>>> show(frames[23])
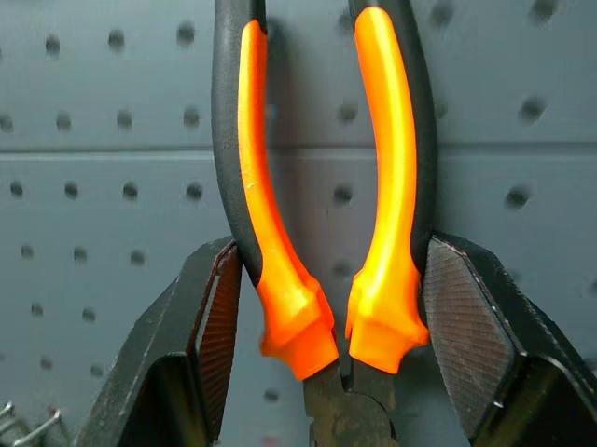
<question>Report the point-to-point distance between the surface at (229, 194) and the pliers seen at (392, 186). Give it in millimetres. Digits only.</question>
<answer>38</answer>
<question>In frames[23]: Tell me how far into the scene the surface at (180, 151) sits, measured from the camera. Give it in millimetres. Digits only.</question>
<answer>121</answer>
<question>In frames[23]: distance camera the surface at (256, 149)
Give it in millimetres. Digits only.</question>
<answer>85</answer>
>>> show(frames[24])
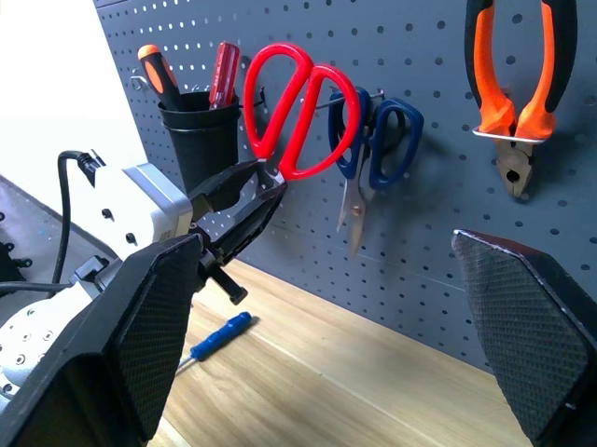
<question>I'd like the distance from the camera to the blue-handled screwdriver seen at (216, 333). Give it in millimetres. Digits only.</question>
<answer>455</answer>
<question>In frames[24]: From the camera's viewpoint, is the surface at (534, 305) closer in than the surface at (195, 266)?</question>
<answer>Yes.</answer>
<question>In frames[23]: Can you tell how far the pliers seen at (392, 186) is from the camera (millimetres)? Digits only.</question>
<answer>84</answer>
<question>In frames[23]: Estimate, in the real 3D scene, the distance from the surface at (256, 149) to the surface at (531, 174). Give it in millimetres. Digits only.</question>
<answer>77</answer>
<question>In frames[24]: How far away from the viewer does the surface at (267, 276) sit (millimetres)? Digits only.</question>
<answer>564</answer>
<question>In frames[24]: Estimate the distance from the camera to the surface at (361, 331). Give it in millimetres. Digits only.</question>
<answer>439</answer>
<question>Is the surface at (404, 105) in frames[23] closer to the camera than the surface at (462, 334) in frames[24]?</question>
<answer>Yes.</answer>
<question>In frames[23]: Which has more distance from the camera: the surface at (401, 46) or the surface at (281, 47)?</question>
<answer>surface at (281, 47)</answer>
